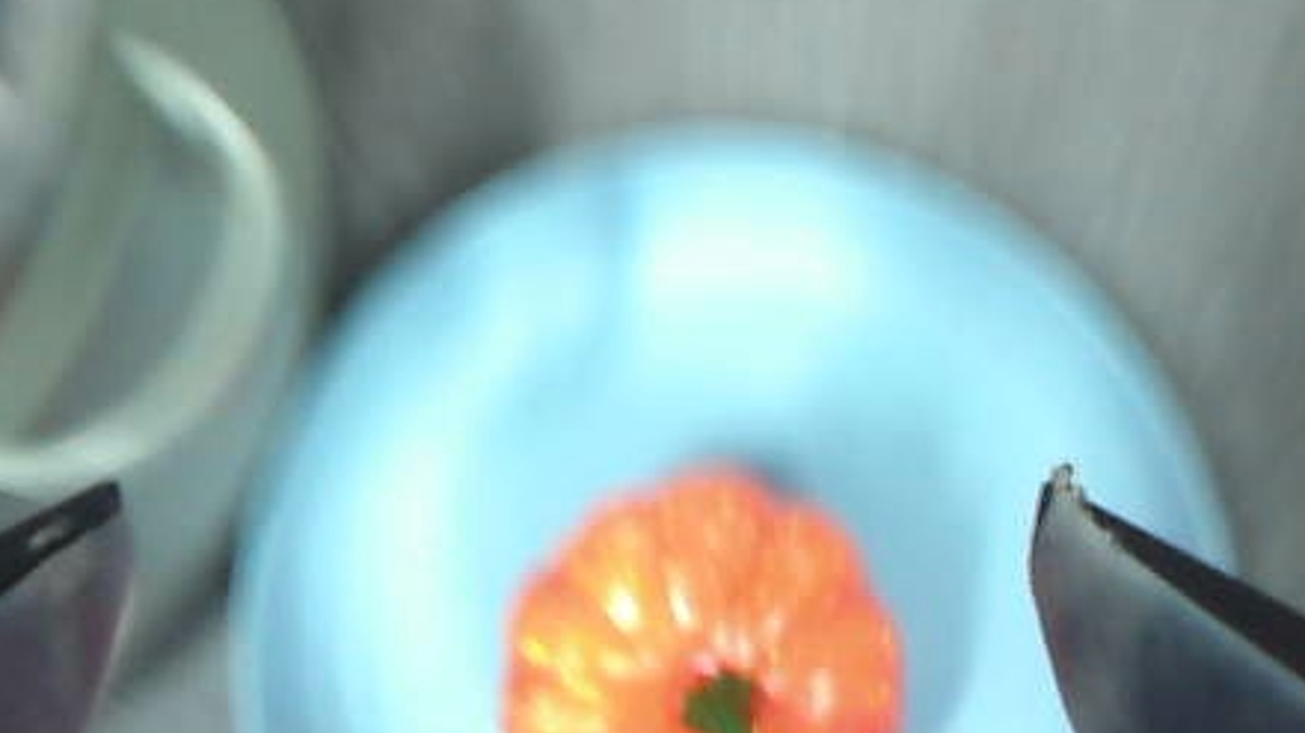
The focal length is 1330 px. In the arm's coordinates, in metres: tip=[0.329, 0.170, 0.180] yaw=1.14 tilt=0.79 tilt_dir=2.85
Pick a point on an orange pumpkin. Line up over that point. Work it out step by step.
Orange pumpkin: at (710, 657)
Spot straight below the gripper: (662, 656)
Error right in the picture ≈ 0.009 m
Error up in the picture ≈ 0.001 m
Picture right, in the arm's axes = (cos(yaw), sin(yaw)) = (cos(1.14), sin(1.14)) = (0.418, 0.909)
Picture up, in the arm's axes = (-sin(yaw), cos(yaw)) = (-0.909, 0.418)
Move = error right × picture right + error up × picture up = 0.009 × (0.418, 0.909) + 0.001 × (-0.909, 0.418) = (0.003, 0.009) m
Target = tip + move = (0.329, 0.170) + (0.003, 0.009) = (0.332, 0.179) m
Distance to move = √(0.003² + 0.009²) = 0.009 m
Lined up already (within 0.02 m)? 0.009 < 0.02, so yes
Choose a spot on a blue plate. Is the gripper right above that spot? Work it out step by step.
Blue plate: at (781, 301)
Spot straight below the gripper: (662, 656)
Error right in the picture ≈ 0.026 m
Error up in the picture ≈ 0.085 m
Picture right, in the arm's axes = (cos(yaw), sin(yaw)) = (cos(1.14), sin(1.14)) = (0.418, 0.909)
Picture up, in the arm's axes = (-sin(yaw), cos(yaw)) = (-0.909, 0.418)
Move = error right × picture right + error up × picture up = 0.026 × (0.418, 0.909) + 0.085 × (-0.909, 0.418) = (-0.066, 0.059) m
Target = tip + move = (0.329, 0.170) + (-0.066, 0.059) = (0.263, 0.229) m
Distance to move = √((-0.066)² + 0.059²) = 0.089 m
Lined up (within 0.02 m)? 0.089 ≥ 0.02, so no
